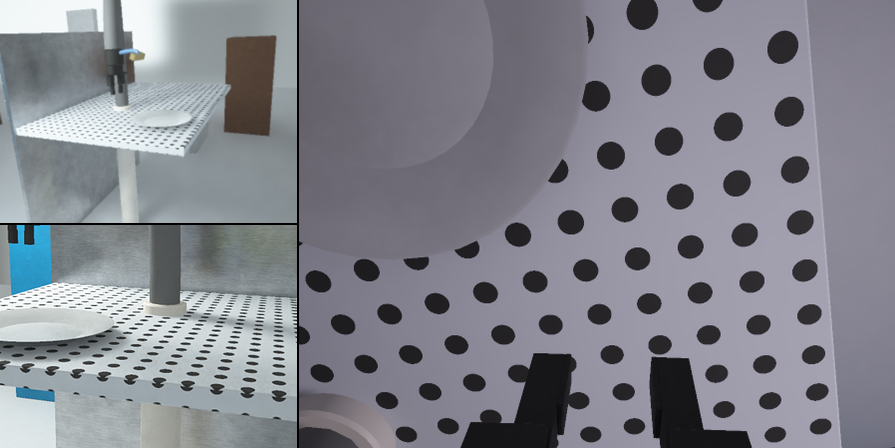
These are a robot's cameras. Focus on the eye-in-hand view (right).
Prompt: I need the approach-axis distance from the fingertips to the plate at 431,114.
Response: Roughly 13.1 cm.

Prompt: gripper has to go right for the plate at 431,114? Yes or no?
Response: no

